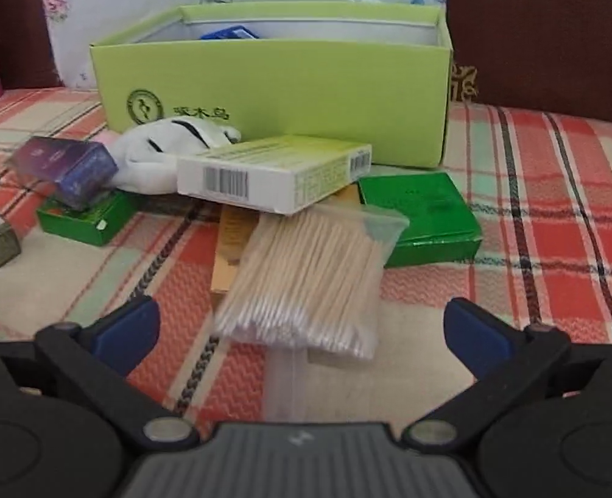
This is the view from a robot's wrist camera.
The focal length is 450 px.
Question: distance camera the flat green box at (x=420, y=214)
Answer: 0.248 m.

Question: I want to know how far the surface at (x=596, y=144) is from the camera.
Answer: 0.328 m.

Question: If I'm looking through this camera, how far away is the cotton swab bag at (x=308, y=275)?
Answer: 0.189 m.

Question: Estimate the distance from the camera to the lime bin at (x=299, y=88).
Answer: 0.291 m.

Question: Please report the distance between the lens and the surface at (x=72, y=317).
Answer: 0.214 m.

